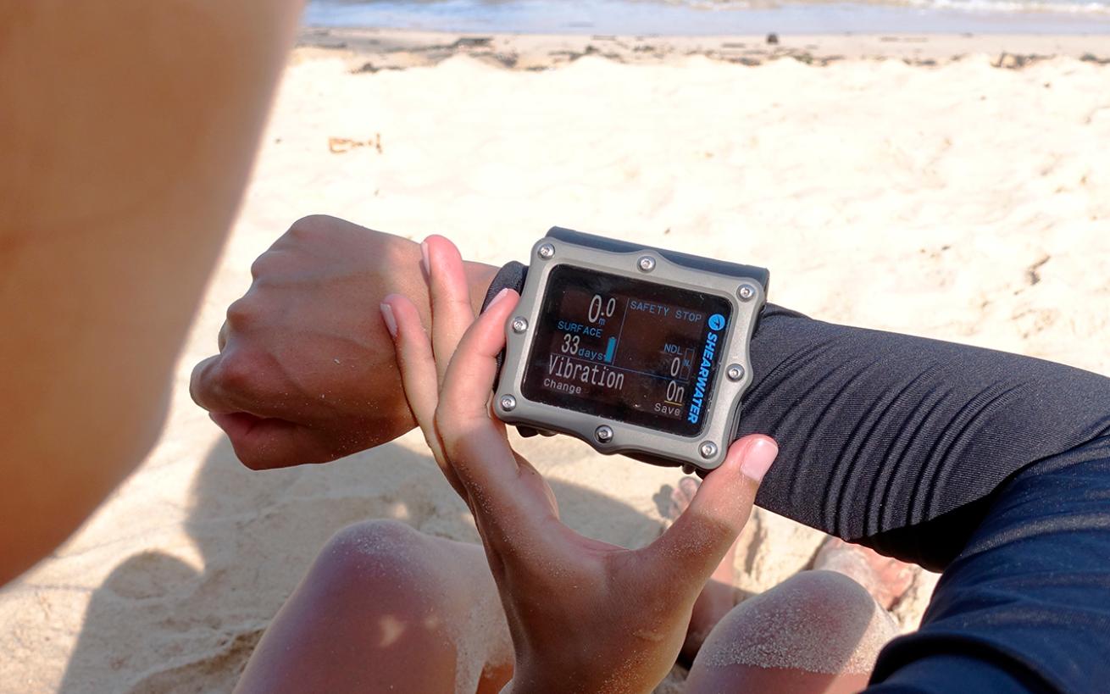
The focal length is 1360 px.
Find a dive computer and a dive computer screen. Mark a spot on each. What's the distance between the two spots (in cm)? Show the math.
Dive computer: at (629, 347), depth ≈ 42.0 cm
Dive computer screen: at (626, 349), depth ≈ 42.0 cm
Gap in the image plane ≈ 0.1 cm
Depth gap = 42.0 - 42.0 = 0.0 cm
Distance = √(gap in the image plane² + depth gap²) = √(0.1² + 0.0²) = 0.1 cm
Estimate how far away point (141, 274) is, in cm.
36.5
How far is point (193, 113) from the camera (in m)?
0.36
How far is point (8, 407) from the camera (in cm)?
33.7
